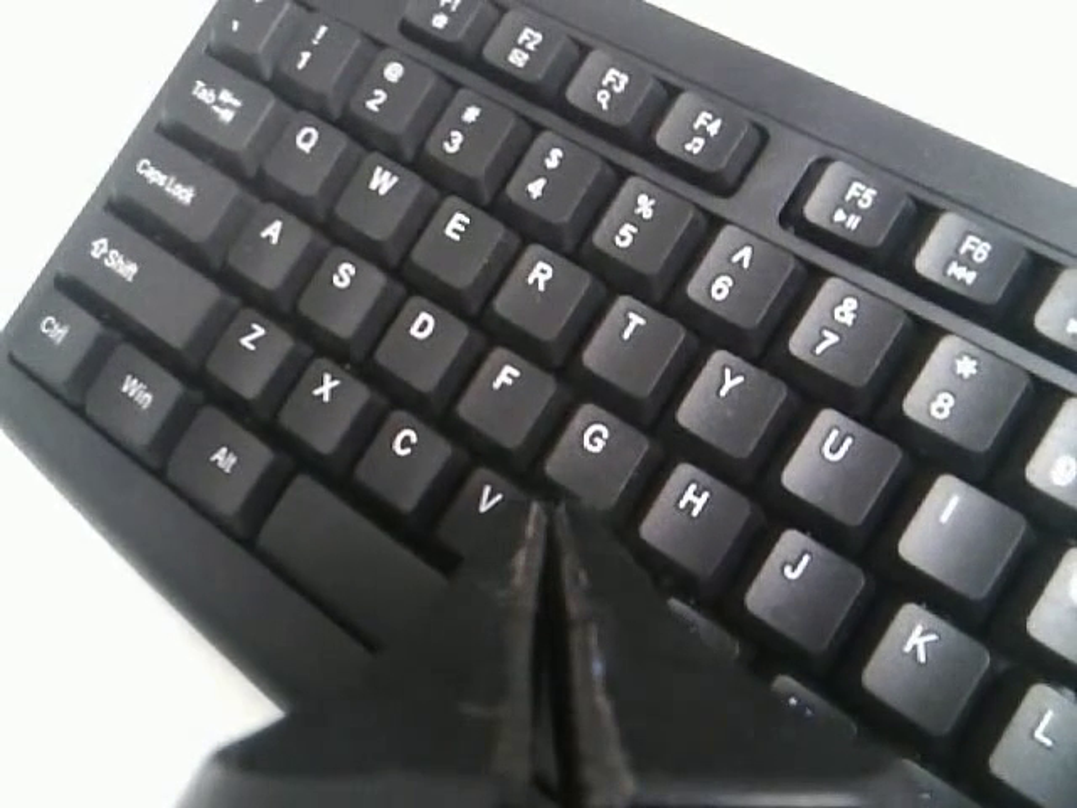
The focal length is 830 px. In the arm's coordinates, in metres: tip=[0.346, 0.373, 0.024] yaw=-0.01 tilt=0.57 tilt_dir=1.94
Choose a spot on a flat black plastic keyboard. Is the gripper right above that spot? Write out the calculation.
Flat black plastic keyboard: at (507, 379)
Spot straight below the gripper: (569, 593)
Error right in the picture ≈ -0.011 m
Error up in the picture ≈ 0.036 m
Picture right, in the arm's axes = (cos(yaw), sin(yaw)) = (cos(-0.01), sin(-0.01)) = (1.000, -0.010)
Picture up, in the arm's axes = (-sin(yaw), cos(yaw)) = (0.010, 1.000)
Move = error right · picture right + error up · picture up = -0.011 · (1.000, -0.010) + 0.036 · (0.010, 1.000) = (-0.011, 0.036) m
New position = tip + move = (0.346, 0.373) + (-0.011, 0.036) = (0.335, 0.409) m
Length of the move = √((-0.011)² + 0.036²) = 0.038 m
Lined up (within 0.02 m)? 0.038 ≥ 0.02, so no
